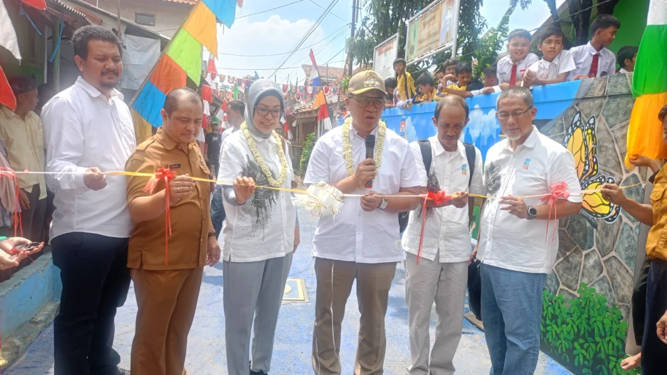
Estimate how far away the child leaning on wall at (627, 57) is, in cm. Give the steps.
Edge pixels: (627, 45), (627, 72)
Physical size ≈ 30.5 cm
Size in pixels = 72 - 45 = 27 px
Focal length ≈ 440 px
Depth = focal length * physical size / size in pixels = 440 * 30.5 / 27 = 497.0 cm
